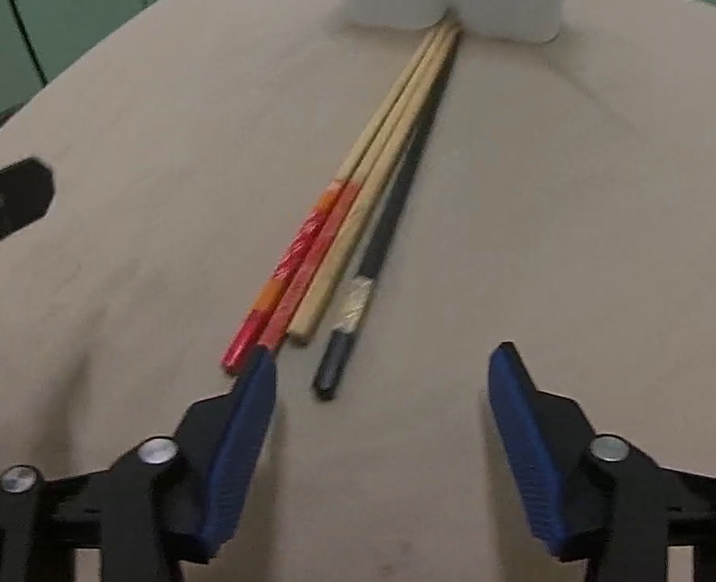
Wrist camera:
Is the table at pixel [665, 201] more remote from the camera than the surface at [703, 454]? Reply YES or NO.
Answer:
YES
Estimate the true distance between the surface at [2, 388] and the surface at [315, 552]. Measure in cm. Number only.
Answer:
12.9
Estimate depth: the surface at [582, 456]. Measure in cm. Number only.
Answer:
7.7
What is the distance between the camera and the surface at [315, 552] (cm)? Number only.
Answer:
11.2
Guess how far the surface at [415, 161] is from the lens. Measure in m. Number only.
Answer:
0.196
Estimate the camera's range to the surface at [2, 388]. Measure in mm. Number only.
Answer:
150
